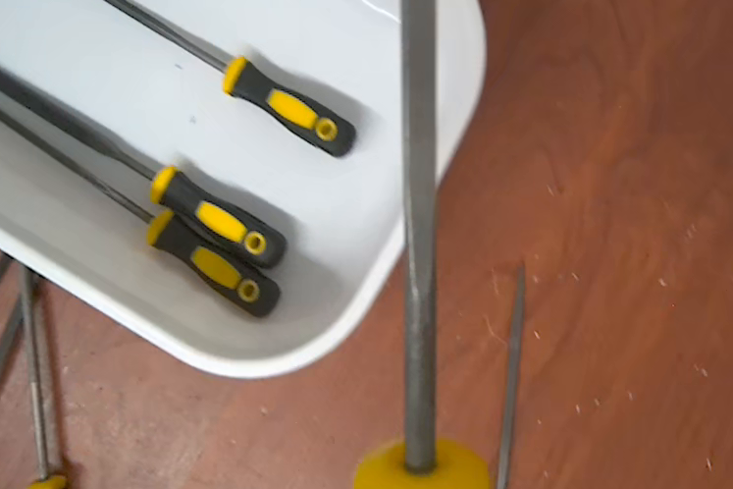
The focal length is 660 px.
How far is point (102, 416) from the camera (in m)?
0.288
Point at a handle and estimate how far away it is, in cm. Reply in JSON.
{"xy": [289, 107], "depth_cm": 27.1}
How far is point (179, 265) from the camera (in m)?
0.283
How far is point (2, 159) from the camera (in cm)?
28.7
